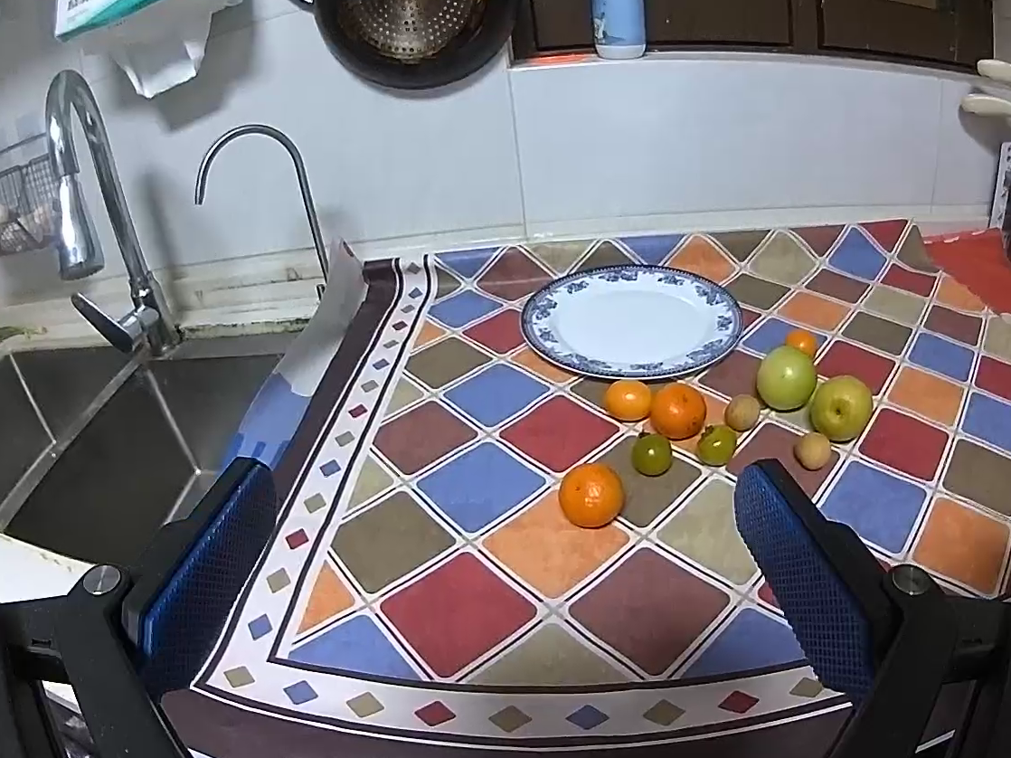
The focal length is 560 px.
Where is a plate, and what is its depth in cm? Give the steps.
Pixel: (614, 320)
Edges: (522, 322), (741, 322)
Apparent span = 741 - 522 = 219 px
True span ≈ 21.5 cm
Distance from the camera = focal length · true span / apparent span = 560 · 21.5 / 219 = 55.0 cm
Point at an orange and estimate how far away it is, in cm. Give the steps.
Pixel: (590, 496)
Edges: (559, 500), (623, 491)
Apparent span = √((623 - 559)² + (500 - 491)²) = 65 px
True span ≈ 3.9 cm
Distance from the camera = focal length · true span / apparent span = 560 · 3.9 / 65 = 33.6 cm
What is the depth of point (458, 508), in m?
0.36
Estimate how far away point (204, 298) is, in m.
0.71
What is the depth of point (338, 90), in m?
0.59
